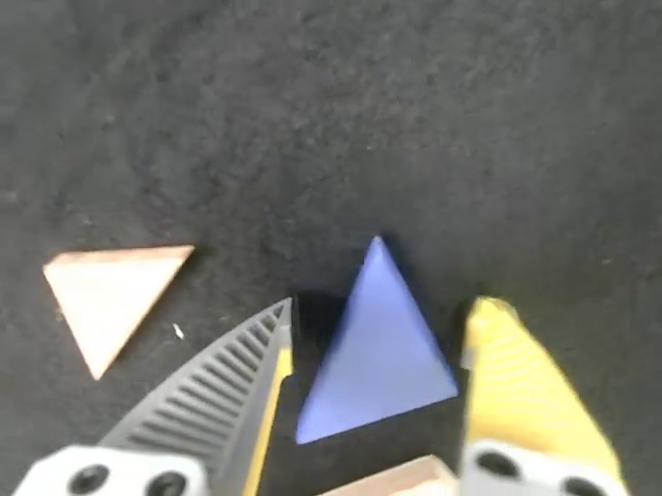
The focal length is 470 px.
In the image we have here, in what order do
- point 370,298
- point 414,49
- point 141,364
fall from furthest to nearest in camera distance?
point 141,364 > point 370,298 > point 414,49

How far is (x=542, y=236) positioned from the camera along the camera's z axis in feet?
0.325

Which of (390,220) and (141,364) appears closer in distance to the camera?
(390,220)

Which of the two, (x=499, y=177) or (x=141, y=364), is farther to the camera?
(x=141, y=364)

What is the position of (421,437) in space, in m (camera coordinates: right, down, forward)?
(0.028, 0.055, 0.133)

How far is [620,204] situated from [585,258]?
0.013m

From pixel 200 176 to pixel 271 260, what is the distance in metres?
0.024

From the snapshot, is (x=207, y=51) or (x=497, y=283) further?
(x=497, y=283)

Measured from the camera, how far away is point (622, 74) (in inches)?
3.25

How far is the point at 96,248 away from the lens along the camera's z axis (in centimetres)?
10.8

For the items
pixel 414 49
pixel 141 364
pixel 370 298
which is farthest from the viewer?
pixel 141 364

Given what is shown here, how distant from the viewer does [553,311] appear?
0.356 ft

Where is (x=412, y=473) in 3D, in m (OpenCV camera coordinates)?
(0.026, 0.066, 0.135)

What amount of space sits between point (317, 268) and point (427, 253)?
25mm

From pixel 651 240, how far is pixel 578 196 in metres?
0.019

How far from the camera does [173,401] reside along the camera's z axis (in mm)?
89

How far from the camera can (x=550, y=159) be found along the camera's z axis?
9.1 centimetres

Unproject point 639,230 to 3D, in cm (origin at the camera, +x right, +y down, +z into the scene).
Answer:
(6.6, -0.2, 9.7)

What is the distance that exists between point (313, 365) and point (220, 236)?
4.3 centimetres

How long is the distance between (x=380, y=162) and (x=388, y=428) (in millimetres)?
78

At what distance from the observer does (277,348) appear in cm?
10.3

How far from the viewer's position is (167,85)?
0.089 metres

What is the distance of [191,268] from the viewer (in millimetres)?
109
